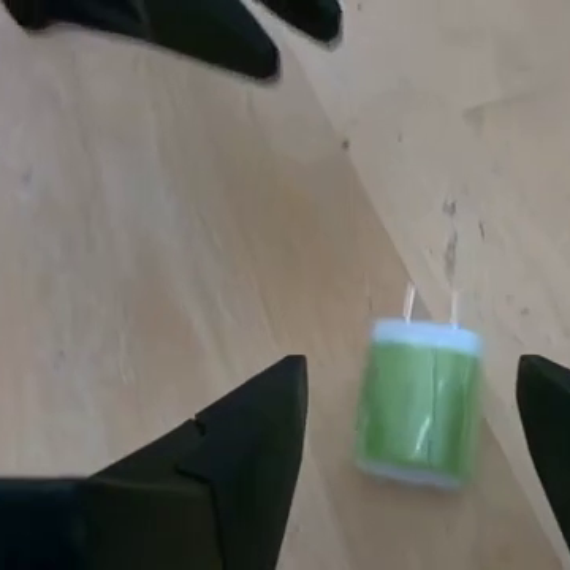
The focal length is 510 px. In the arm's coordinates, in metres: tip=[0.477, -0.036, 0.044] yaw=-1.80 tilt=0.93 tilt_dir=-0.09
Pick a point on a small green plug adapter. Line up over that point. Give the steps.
Small green plug adapter: pixel (418, 401)
Going straight down, the gripper lands at: (413, 384)
Error right in the picture: about 0.001 m
Error up in the picture: about -0.004 m
Picture right, in the arm's axes = (cos(yaw), sin(yaw)) = (cos(-1.80), sin(-1.80)) = (-0.227, -0.974)
Picture up, in the arm's axes = (-sin(yaw), cos(yaw)) = (0.974, -0.227)
Move = error right * picture right + error up * picture up = 0.001 * (-0.227, -0.974) + (-0.004) * (0.974, -0.227) = (-0.004, 0.000) m
New position = tip + move = (0.477, -0.036) + (-0.004, 0.000) = (0.473, -0.036) m
Length of the move = sqrt((-0.004)^2 + 0.000^2) = 0.004 m
Lined up already (within 0.02 m)? 0.004 < 0.02, so yes
